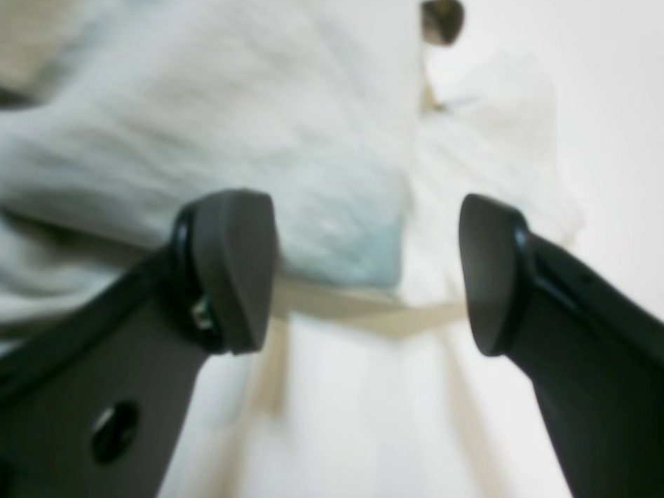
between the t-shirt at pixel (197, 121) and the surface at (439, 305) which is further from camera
The surface at (439, 305), by depth.
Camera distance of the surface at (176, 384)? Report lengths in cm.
I'd say 8.3 cm.
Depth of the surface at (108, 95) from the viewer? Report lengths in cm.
It's about 13.3 cm away.
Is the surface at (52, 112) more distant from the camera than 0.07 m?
yep
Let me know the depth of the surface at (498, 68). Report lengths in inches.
The depth is 7.3 in.
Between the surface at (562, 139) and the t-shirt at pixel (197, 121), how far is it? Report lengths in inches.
It's about 6.7 in.
